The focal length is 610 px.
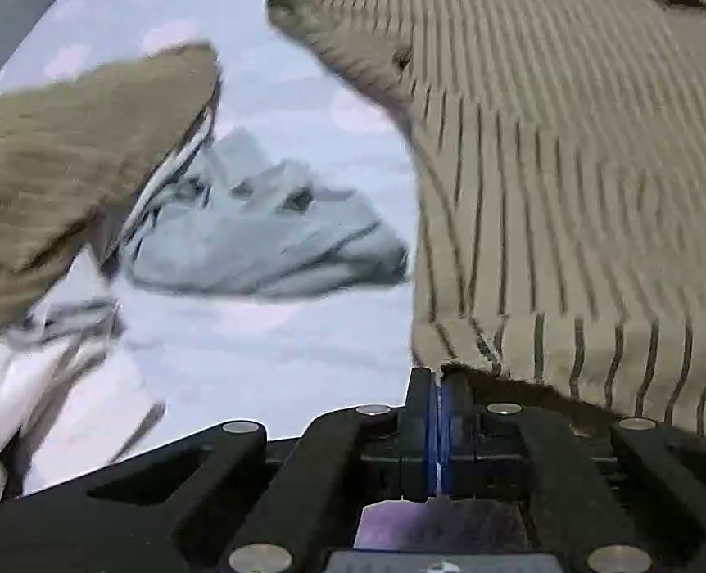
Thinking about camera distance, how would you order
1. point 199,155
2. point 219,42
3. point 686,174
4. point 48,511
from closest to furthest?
point 48,511
point 686,174
point 199,155
point 219,42

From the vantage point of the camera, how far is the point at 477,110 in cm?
41.5

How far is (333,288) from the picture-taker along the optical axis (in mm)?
362

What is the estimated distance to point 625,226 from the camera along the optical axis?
0.334m

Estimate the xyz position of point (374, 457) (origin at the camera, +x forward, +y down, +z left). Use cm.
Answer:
(10.5, 3.0, -0.3)

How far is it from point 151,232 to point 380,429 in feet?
1.080

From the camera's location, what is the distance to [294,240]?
1.181ft

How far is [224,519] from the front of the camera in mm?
84

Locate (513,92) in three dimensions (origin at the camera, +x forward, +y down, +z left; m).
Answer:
(0.421, -0.140, -0.113)

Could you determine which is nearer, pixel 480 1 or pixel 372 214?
pixel 372 214

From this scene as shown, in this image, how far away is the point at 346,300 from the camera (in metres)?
0.355

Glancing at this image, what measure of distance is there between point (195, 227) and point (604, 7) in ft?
1.269

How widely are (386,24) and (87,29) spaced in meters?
0.398

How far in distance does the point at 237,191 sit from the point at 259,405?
15.5cm

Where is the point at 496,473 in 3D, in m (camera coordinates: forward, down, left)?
(0.101, 0.032, -0.024)

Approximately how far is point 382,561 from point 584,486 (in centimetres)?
3.2

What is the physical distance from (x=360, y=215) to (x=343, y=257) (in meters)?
0.035

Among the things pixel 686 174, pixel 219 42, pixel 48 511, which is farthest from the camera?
pixel 219 42

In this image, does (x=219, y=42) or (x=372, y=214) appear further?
(x=219, y=42)

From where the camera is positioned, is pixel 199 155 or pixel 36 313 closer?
pixel 36 313

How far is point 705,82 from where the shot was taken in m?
0.391

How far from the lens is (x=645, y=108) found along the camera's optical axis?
1.273 feet

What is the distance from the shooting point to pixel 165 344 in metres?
0.369
